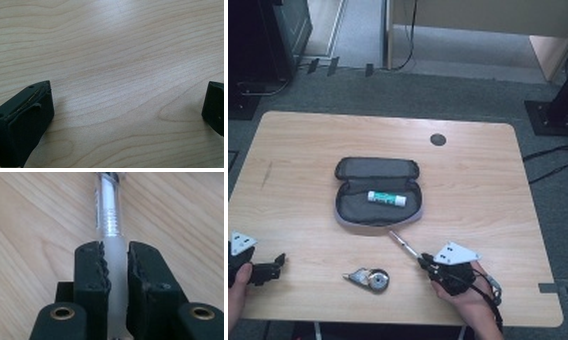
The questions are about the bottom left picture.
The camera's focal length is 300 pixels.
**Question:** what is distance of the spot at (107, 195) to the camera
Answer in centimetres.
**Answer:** approximately 12.0 cm

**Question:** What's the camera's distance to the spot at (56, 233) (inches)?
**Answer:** approximately 5.4 in

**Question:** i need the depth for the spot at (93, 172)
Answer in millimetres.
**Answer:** approximately 160 mm

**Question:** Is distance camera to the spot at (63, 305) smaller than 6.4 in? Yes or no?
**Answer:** yes

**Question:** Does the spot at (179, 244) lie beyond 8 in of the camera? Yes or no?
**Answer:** no

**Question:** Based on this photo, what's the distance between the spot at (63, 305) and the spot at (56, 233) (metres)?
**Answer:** approximately 0.071 m

